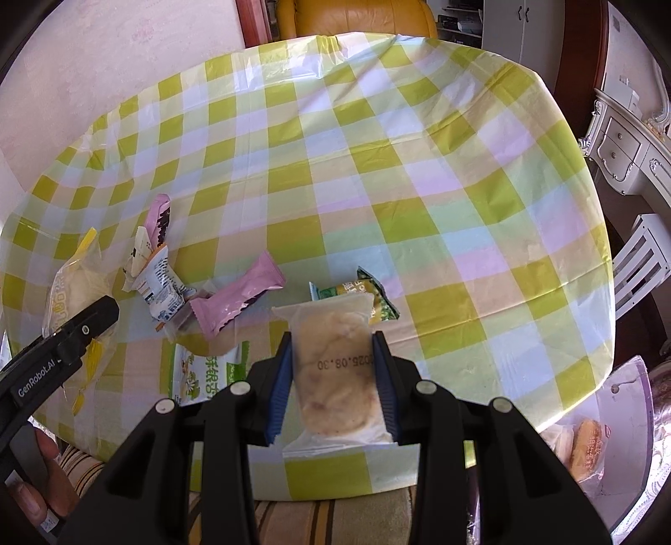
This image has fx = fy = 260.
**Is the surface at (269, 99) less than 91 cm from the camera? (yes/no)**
yes

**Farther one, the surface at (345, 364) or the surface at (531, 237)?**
Checking the surface at (345, 364) against the surface at (531, 237), the farther from the camera turns out to be the surface at (531, 237).

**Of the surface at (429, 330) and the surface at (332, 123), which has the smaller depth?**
Looking at the surface at (429, 330) and the surface at (332, 123), what sits nearer the lens is the surface at (429, 330).

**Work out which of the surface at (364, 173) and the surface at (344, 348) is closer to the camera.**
Comparing the surface at (364, 173) and the surface at (344, 348), the smaller distance from the camera belongs to the surface at (344, 348).

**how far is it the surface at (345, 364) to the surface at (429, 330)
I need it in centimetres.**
The straight-line distance between the surface at (345, 364) and the surface at (429, 330) is 10.6 cm.

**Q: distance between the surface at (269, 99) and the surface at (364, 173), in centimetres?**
The vector from the surface at (269, 99) to the surface at (364, 173) has a length of 26.9 cm.

